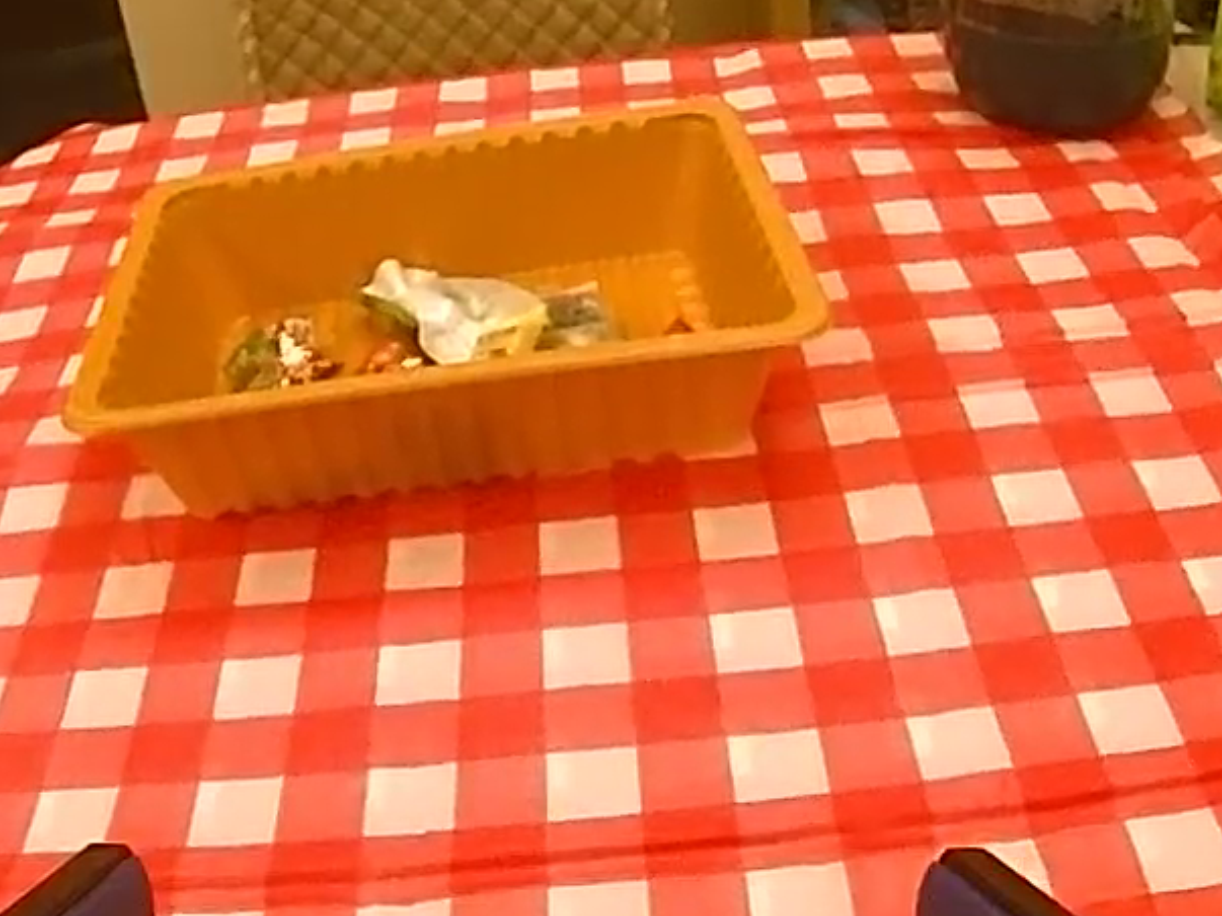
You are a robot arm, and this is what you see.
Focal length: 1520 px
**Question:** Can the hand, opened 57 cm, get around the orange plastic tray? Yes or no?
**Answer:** yes

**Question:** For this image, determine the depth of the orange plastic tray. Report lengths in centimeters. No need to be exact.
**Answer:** 69 cm

